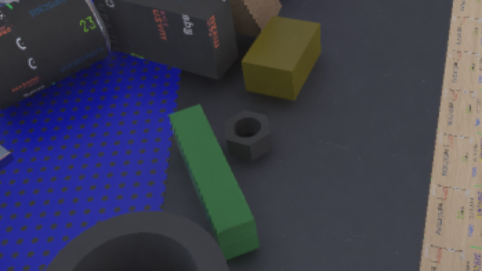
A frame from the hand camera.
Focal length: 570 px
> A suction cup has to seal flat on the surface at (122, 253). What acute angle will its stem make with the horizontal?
0°.
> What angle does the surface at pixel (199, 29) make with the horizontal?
90°.
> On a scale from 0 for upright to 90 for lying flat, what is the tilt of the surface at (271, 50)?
90°.
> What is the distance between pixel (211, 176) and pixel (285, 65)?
0.119 m.
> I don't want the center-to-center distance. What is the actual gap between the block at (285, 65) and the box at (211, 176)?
0.055 m.
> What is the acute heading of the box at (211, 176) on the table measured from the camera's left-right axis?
70°.
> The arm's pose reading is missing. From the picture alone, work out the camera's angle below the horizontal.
46°.
